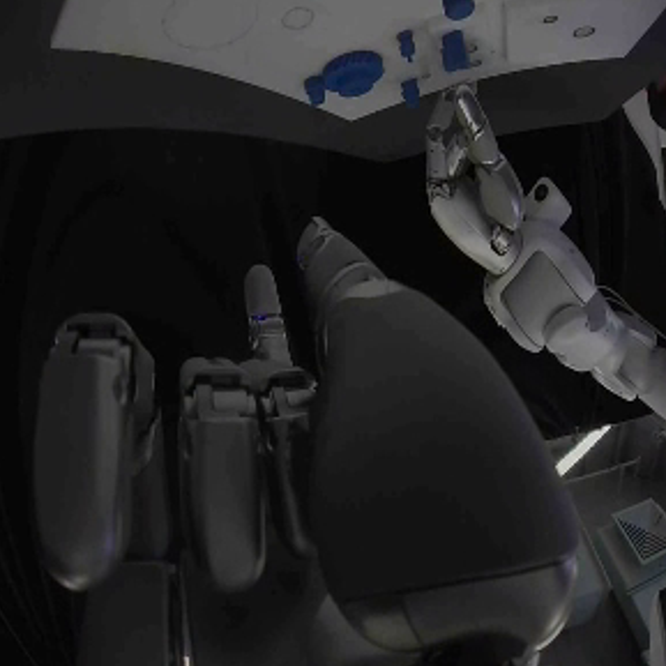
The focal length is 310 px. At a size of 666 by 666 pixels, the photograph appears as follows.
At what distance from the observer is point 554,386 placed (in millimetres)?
1045

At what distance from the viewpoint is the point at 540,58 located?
0.815ft

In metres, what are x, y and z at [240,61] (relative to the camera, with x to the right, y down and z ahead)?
(-0.076, -0.179, 0.212)

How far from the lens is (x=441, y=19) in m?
0.192

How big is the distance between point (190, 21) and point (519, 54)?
1.034 ft

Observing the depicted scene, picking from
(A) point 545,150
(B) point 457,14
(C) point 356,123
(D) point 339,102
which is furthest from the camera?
(A) point 545,150

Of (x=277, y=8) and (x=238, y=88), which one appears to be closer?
(x=277, y=8)

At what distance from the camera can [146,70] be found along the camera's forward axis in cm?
18.2

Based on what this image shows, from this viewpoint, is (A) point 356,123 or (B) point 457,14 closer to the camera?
(B) point 457,14

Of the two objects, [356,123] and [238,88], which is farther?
[356,123]

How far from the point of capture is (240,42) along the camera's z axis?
0.614 feet

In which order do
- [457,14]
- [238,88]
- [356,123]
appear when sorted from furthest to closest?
[356,123] > [238,88] > [457,14]

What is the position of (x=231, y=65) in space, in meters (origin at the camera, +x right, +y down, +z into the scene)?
(-0.085, -0.178, 0.214)

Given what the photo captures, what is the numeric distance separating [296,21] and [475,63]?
20.0 centimetres

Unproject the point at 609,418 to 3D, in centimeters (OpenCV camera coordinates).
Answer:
(125.2, 31.4, 105.2)

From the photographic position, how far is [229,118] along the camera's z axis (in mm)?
322

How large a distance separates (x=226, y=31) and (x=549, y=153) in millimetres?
1222

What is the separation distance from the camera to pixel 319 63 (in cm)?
24.7

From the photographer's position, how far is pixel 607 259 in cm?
100.3

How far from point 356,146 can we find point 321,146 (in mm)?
92

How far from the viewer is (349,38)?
21.4 centimetres

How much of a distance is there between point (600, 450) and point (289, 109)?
9.102ft

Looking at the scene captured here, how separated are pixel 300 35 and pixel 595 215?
135.6cm
